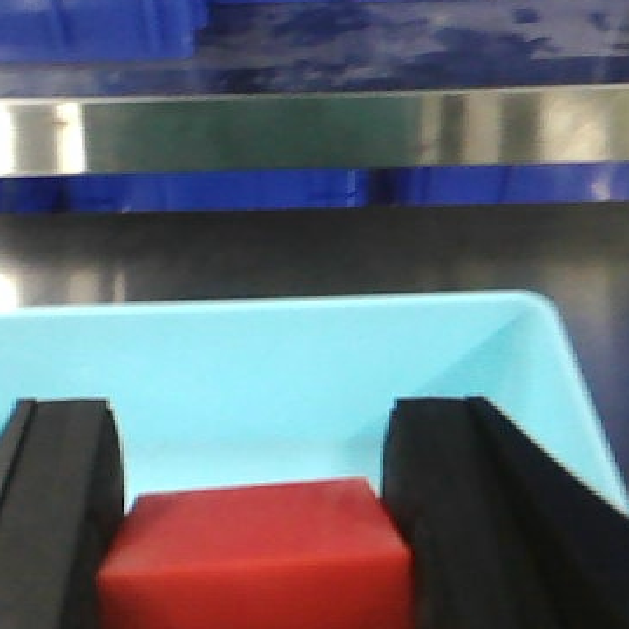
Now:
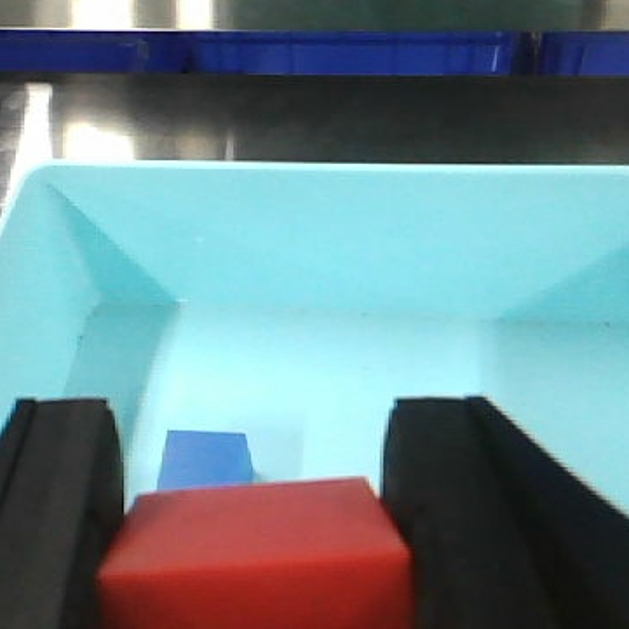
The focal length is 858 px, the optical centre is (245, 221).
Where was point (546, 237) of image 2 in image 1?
[376, 363]
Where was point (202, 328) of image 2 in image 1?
hidden
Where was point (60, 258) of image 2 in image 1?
out of view
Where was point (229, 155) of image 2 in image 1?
[84, 295]
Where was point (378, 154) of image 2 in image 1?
[230, 286]
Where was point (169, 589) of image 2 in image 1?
moved
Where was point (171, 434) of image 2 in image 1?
hidden
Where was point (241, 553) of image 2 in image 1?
moved
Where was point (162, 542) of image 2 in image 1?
on the gripper
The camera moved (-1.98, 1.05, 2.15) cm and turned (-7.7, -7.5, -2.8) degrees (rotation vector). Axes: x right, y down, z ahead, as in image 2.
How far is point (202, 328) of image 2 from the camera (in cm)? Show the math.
Match in image 1: hidden, so can't triangulate
Estimated depth ≈ 44.6 cm
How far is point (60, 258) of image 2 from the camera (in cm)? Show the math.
Match in image 1: out of view, so can't triangulate
Estimated depth ≈ 41.8 cm
